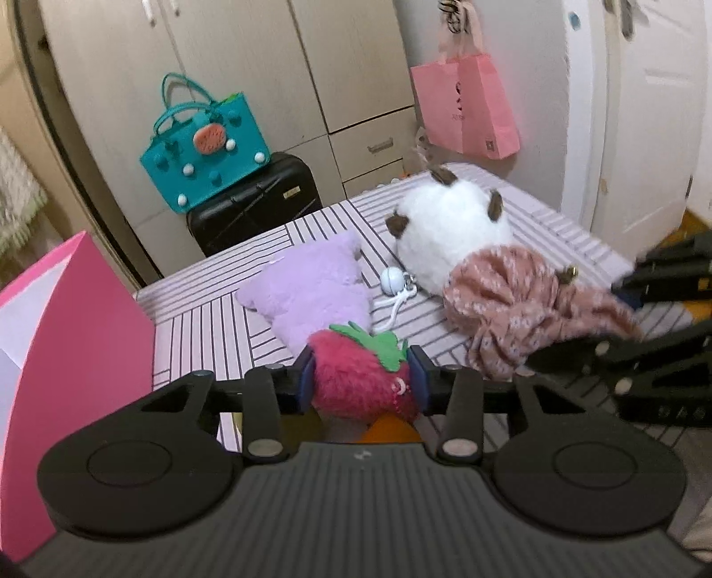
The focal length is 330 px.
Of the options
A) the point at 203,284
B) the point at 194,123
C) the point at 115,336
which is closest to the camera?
the point at 115,336

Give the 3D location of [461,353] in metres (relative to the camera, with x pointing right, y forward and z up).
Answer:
(0.060, 0.185, -0.046)

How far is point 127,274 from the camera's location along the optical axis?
1.033 metres

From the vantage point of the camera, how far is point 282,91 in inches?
34.33

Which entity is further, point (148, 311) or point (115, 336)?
point (148, 311)

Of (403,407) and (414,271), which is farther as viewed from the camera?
(414,271)

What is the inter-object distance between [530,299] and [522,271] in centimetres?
1.6

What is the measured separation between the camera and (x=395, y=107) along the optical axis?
3.489ft

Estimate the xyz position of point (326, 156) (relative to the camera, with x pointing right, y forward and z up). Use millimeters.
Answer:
(-109, 1060, 395)

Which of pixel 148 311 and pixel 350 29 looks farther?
pixel 350 29

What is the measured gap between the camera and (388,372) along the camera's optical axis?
0.457ft

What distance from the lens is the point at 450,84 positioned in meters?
0.757

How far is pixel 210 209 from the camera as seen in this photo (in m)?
0.763

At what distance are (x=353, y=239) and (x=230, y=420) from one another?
0.515 feet

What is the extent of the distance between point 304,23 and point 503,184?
858 millimetres

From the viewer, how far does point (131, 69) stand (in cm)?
61.9

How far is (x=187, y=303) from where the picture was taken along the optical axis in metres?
0.275

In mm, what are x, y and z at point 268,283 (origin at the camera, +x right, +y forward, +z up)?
(-60, 215, -6)

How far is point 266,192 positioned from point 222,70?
40.6cm

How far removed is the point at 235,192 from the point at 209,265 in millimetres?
535

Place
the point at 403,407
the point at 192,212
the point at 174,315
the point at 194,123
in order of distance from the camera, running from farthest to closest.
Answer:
the point at 192,212 > the point at 194,123 > the point at 174,315 > the point at 403,407

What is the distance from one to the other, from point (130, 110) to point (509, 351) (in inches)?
40.26

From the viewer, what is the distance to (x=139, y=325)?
0.228m
